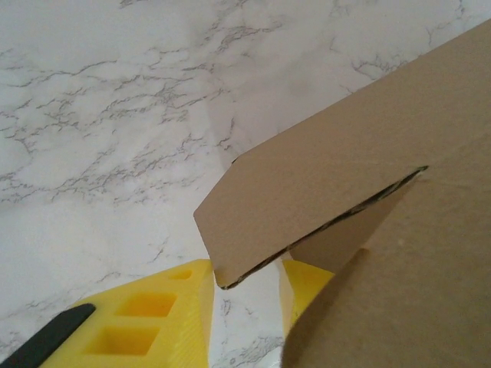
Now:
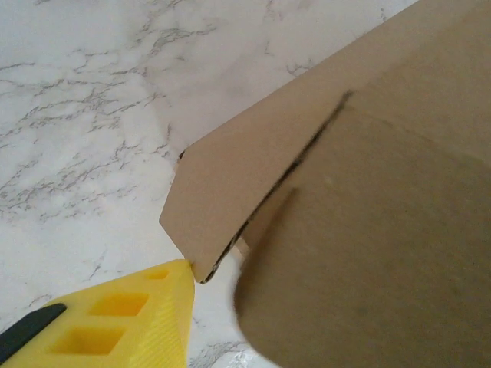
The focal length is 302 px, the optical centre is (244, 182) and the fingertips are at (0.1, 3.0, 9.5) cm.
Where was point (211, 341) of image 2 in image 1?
[262, 334]
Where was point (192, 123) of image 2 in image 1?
[254, 118]
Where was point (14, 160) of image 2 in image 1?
[95, 148]
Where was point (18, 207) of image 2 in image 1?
[97, 190]
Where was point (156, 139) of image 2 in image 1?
[219, 133]
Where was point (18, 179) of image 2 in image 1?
[97, 165]
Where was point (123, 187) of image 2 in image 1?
[187, 177]
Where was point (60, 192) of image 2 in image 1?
[132, 178]
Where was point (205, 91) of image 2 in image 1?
[269, 87]
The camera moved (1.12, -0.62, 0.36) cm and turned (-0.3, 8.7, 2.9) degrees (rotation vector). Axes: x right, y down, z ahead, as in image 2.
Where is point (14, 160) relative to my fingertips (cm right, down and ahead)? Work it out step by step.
In image 1: (95, 148)
Lens distortion: small, but there's too little parallax to triangulate reliably
Estimated depth ≈ 21.9 cm
Right of the camera ≈ -16.9 cm
Down from the camera ≈ -1.6 cm
Offset = (right, down, depth) - fingertips = (-16.9, -1.6, 21.9) - (0.1, 3.0, 9.5) = (-17.0, -4.6, 12.4) cm
If I closed now, would that point be between the fingertips? no
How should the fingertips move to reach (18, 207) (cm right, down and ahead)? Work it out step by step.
In image 1: (97, 190)
Lens distortion: small, but there's too little parallax to triangulate reliably
Estimated depth ≈ 21.7 cm
Right of the camera ≈ -16.5 cm
Down from the camera ≈ 1.8 cm
Offset = (right, down, depth) - fingertips = (-16.5, 1.8, 21.7) - (0.1, 3.0, 9.5) = (-16.6, -1.2, 12.2) cm
If I closed now, would that point be between the fingertips? no
